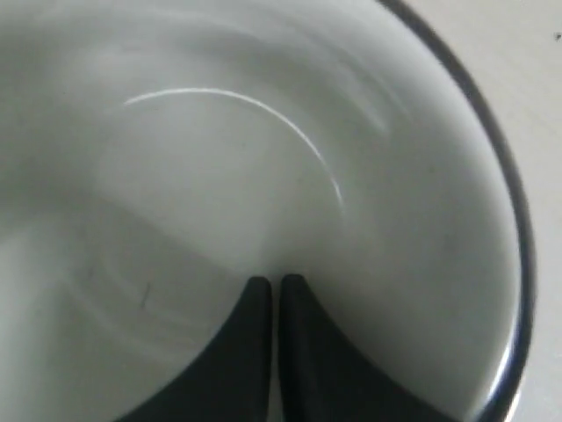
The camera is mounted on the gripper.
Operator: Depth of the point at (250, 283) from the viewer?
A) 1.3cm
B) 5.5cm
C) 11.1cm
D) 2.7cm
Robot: C
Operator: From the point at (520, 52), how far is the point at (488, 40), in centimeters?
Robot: 1.1cm.
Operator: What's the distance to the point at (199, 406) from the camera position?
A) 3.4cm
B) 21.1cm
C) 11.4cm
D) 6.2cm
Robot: D
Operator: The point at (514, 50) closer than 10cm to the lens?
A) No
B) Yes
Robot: A
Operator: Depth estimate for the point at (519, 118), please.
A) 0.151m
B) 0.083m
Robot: A
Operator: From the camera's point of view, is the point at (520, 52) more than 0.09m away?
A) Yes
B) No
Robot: A
